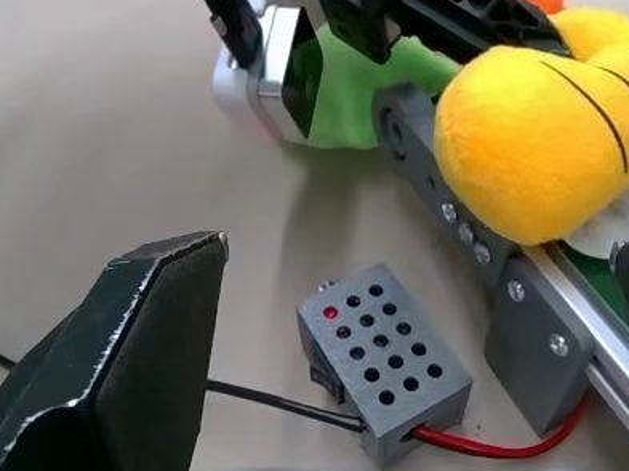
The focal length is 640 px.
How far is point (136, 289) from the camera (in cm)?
7.0
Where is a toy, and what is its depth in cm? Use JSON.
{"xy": [552, 128], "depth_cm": 18.4}
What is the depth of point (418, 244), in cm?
29.1
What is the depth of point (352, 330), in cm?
22.9
